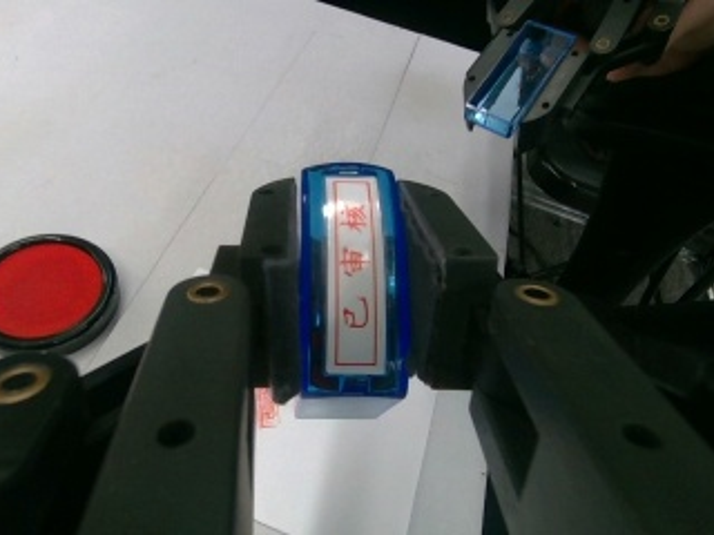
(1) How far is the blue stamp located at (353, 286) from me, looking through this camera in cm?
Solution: 9.0 cm
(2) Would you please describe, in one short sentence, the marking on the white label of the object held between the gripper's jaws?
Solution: The label has red Chinese characters inside a red rectangular border.
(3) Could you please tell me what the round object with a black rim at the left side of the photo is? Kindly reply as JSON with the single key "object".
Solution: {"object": "ink pad"}
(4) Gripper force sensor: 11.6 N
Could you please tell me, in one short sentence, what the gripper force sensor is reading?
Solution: The gripper force sensor is reading 11.6 N.
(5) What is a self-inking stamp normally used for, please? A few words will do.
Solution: Printing marks on paper
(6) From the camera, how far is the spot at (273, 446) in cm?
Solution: 22.2 cm
